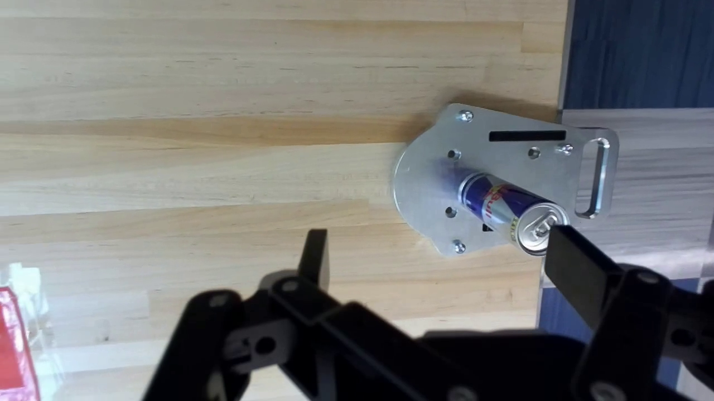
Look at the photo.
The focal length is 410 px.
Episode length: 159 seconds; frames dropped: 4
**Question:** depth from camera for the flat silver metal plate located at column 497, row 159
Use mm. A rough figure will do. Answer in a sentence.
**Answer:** The range from the camera to the flat silver metal plate located at column 497, row 159 is 483 mm.

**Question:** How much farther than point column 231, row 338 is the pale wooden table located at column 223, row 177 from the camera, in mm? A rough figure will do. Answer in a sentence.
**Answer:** The depth offset of the pale wooden table located at column 223, row 177 relative to point column 231, row 338 is 358 mm.

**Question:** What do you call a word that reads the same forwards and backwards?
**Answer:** A palindrome

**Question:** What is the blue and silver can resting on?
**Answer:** The can is on a flat silver metal plate.

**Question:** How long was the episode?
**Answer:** 159 seconds

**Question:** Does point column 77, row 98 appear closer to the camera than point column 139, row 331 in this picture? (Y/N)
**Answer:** Y

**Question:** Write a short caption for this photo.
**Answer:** A black robotic gripper hovers over a wooden surface that holds a drink can and a metal plate.

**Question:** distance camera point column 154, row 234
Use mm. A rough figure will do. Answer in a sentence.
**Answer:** From the viewpoint of this photo, point column 154, row 234 is 469 mm away.

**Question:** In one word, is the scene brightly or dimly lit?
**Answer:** Brightly

